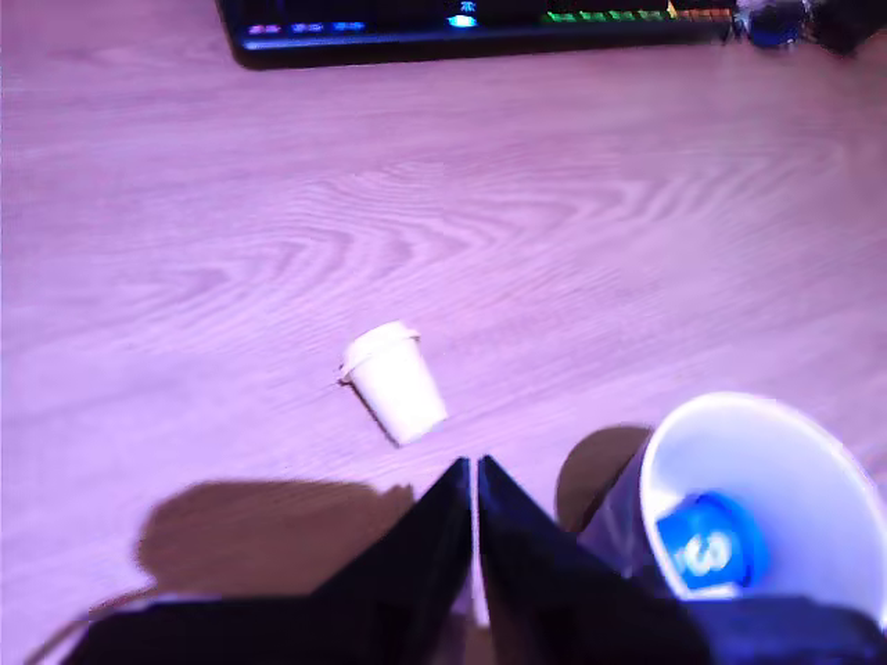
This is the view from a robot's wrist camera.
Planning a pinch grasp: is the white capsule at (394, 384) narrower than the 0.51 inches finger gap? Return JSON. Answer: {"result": false}
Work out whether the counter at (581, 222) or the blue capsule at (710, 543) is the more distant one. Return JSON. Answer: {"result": "counter"}
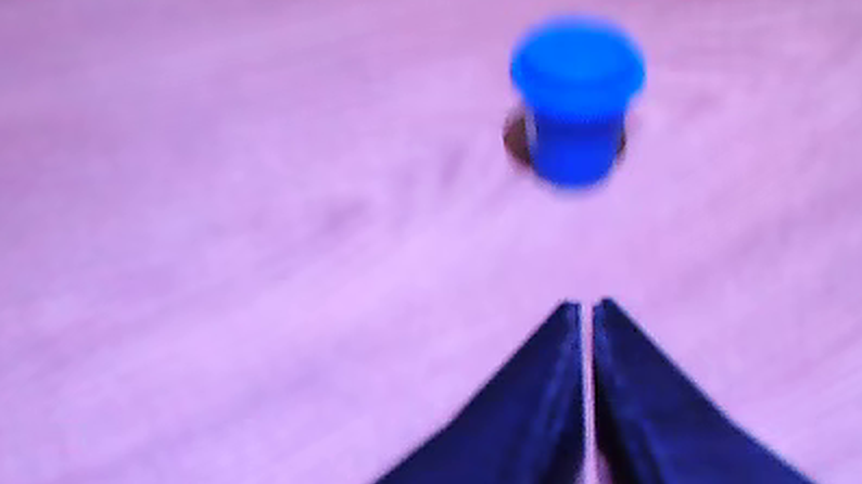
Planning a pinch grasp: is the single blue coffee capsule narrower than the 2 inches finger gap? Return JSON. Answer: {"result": true}
